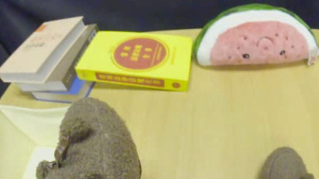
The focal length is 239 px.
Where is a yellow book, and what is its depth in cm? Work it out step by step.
Pixel: (137, 59)
Opposite edges: (83, 53), (191, 64)
Size in the image = √((191 - 83)² + (64 - 53)²) = 109 px
Actual size ≈ 26.3 cm
Distance from the camera = focal length · actual size / size in the image = 239 · 26.3 / 109 = 57.7 cm
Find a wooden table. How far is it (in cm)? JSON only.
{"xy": [212, 139], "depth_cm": 41.2}
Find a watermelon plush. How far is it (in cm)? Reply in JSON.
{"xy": [255, 36], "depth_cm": 44.7}
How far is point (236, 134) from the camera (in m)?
0.41
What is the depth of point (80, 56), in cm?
61.2
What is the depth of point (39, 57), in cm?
56.6
